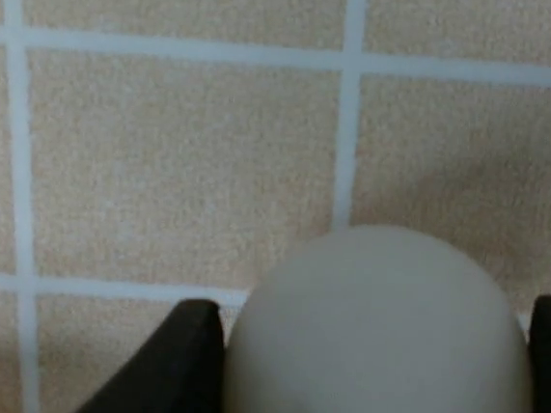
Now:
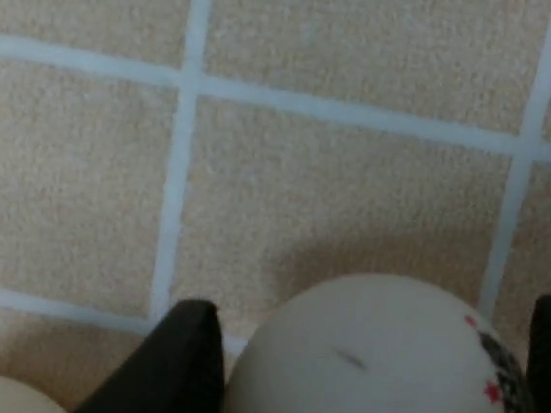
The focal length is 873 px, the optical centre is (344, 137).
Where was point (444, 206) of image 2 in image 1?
out of view
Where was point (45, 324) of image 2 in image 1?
out of view
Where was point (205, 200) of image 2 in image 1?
out of view
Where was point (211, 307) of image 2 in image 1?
on the gripper
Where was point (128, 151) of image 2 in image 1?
out of view
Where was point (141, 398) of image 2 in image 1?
on the gripper
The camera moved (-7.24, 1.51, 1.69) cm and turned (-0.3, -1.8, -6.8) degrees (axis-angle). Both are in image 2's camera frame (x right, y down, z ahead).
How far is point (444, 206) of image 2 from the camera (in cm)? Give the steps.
Match in image 1: out of view, so can't triangulate
Depth by eye ~ 12.4 cm
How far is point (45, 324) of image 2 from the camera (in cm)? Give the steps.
Match in image 1: out of view, so can't triangulate
Depth by eye ~ 13.5 cm
